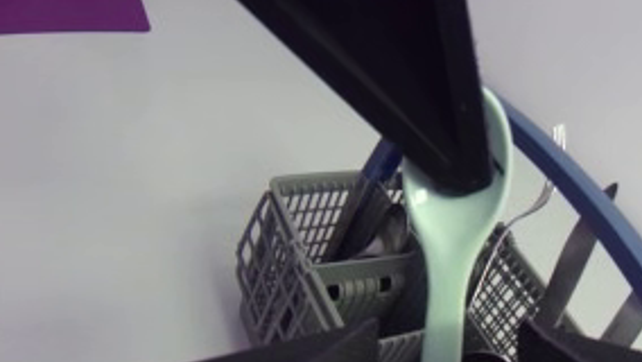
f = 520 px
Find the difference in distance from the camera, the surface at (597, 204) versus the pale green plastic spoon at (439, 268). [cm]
by 7.5 centimetres
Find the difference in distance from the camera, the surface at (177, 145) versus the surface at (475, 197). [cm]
by 37.6 centimetres
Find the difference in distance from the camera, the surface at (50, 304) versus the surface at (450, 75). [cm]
by 22.3 centimetres
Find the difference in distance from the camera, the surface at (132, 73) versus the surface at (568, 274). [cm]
by 33.4 centimetres
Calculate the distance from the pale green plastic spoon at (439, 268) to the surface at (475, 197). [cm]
I get 1.7 centimetres.
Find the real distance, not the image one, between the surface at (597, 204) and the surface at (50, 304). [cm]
Looks like 33.1 centimetres.
